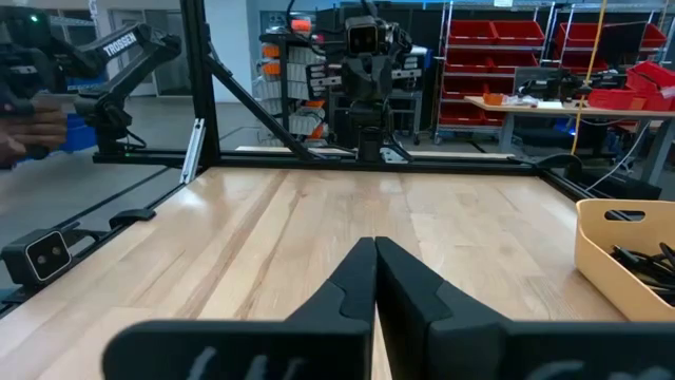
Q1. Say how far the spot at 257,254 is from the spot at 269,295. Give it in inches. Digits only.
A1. 3.2

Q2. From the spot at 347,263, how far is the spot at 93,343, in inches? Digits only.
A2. 12.5

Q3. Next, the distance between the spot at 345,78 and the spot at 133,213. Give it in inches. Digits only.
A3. 14.9

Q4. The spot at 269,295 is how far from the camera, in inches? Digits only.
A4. 14.0

